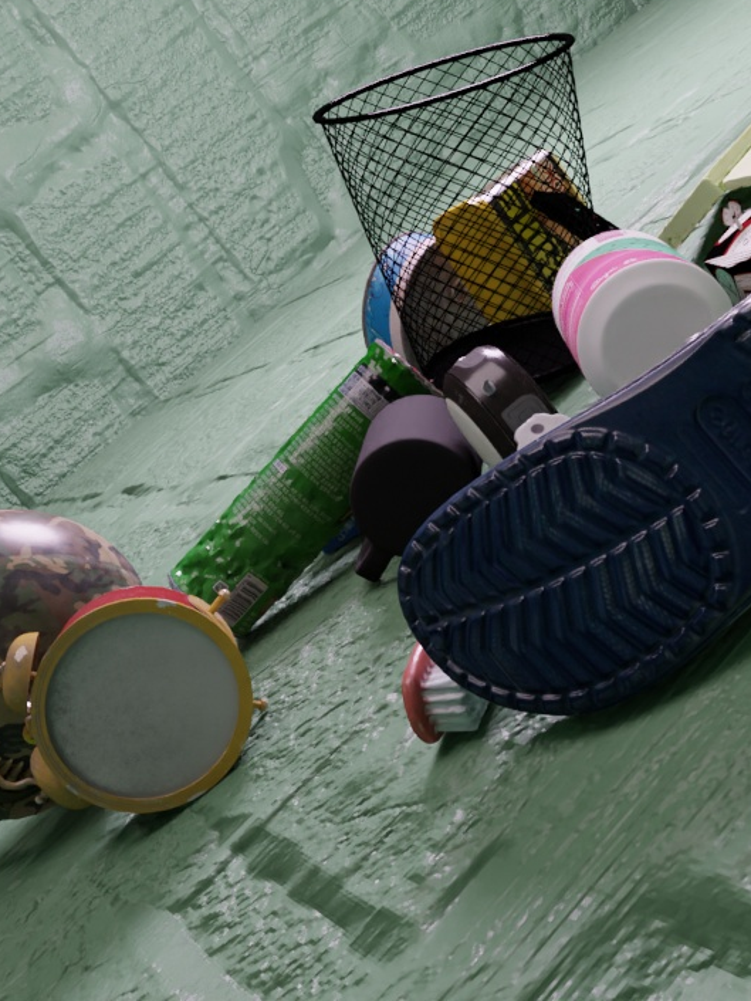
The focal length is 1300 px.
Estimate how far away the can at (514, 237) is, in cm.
107.4
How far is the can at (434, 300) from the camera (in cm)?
111.8
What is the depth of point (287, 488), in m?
0.86
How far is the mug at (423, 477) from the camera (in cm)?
81.8
